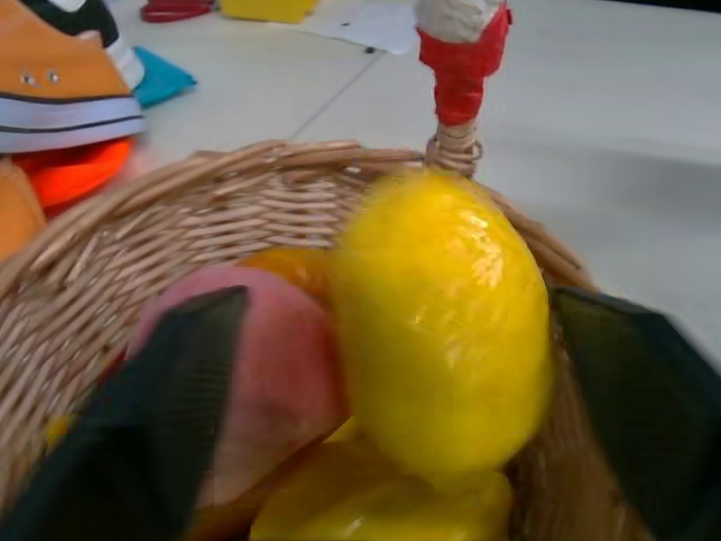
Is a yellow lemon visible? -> yep
